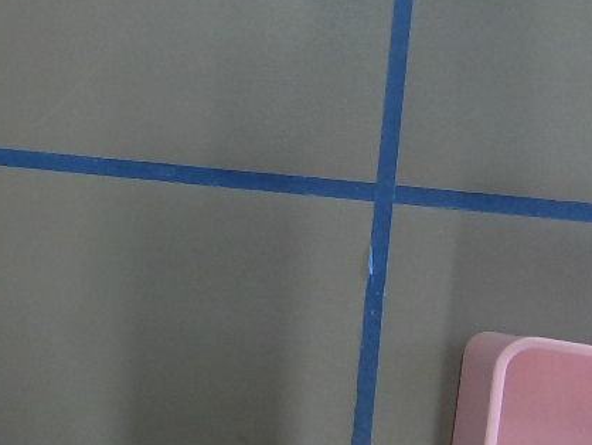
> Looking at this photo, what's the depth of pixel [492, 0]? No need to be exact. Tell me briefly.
Approximately 356 mm.
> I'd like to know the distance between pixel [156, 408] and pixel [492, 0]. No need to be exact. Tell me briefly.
Approximately 288 mm.
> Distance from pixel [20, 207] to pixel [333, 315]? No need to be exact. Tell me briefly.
approx 186 mm
